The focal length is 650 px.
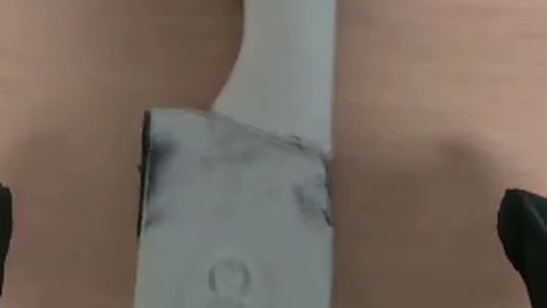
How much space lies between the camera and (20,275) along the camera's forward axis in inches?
6.17

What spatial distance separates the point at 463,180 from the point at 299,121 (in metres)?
0.046

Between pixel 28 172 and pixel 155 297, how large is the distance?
0.056 metres

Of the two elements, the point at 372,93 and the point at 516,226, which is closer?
the point at 516,226

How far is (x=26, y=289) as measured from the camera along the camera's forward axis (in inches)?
6.13

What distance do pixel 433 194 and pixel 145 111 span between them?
0.076 meters

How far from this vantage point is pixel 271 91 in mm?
160

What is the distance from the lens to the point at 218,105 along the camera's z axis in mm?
163

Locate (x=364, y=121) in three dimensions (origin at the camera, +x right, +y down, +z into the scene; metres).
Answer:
(0.023, -0.008, 0.175)

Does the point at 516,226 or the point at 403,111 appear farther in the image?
the point at 403,111

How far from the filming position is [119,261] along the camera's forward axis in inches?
6.26

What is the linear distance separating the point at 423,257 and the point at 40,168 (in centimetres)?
10.2

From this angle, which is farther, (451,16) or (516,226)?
(451,16)

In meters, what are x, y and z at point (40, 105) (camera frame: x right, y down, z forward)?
(-0.064, -0.013, 0.175)

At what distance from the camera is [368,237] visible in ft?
0.537

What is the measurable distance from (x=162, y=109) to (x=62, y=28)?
0.049m

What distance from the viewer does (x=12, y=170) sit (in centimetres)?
16.8

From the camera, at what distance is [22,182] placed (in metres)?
0.166

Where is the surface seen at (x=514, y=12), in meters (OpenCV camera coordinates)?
(0.066, -0.038, 0.189)

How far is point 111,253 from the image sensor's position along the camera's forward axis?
16.0 centimetres
